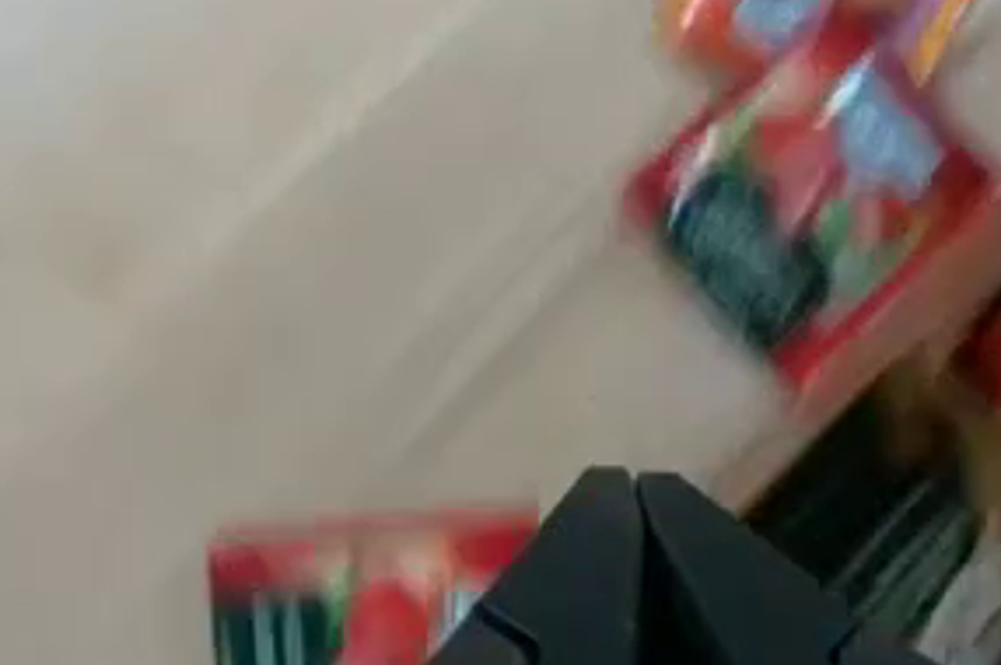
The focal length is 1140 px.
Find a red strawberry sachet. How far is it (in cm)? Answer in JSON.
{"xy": [813, 187], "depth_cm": 27.2}
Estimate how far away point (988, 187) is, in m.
0.279
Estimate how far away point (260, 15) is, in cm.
27.7
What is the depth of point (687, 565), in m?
0.083
